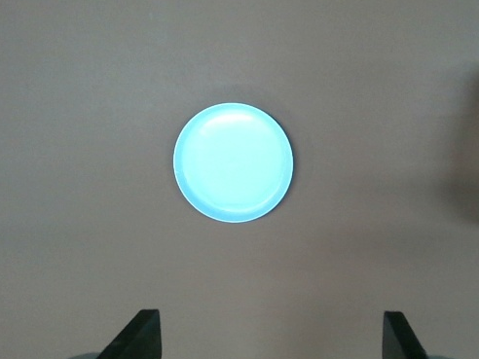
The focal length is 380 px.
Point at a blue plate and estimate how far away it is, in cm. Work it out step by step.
Location: (232, 156)
Edge pixels: (173, 162), (292, 162)
Size in the image = 292 - 173 = 119 px
Real size: about 18.6 cm
Distance from the camera = focal length * real size / size in the image = 380 * 18.6 / 119 = 59.4 cm
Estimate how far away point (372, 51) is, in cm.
57.1
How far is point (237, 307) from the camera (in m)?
0.638
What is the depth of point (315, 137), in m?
0.592
